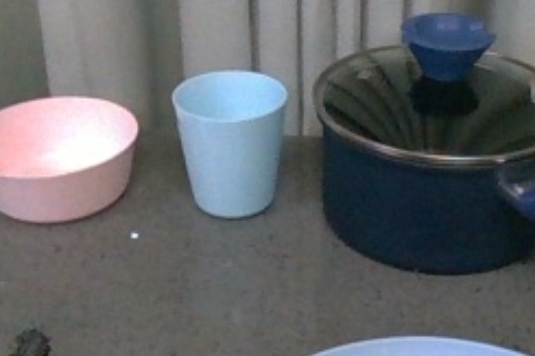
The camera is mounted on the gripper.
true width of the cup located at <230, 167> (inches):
2.6
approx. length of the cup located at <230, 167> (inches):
4.3
